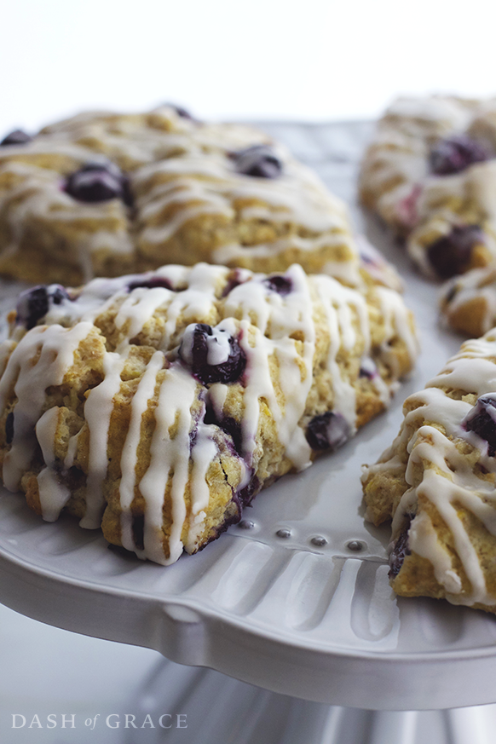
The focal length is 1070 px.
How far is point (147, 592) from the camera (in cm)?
16.2
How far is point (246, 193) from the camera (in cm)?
23.6
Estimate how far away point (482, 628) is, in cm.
15.9
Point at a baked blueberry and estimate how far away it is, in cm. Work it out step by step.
Location: (99, 183)
Edge pixels: (66, 181), (129, 186)
Size in the image = √((129 - 66)² + (186 - 181)²) = 63 px
Real size ≈ 1.4 cm
Depth = focal length × real size / size in the image = 1070 × 1.4 / 63 = 23.8 cm
